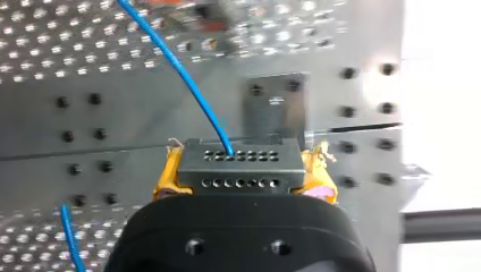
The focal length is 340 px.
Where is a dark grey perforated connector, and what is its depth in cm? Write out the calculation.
Position in the image: (238, 162)
Edges: (179, 164), (302, 164)
Span in the image = 302 - 179 = 123 px
True span ≈ 4.2 cm
Depth = focal length * true span / span in the image = 340 * 4.2 / 123 = 11.6 cm
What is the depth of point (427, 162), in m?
0.316
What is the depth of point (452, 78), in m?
0.289
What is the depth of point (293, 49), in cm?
27.3
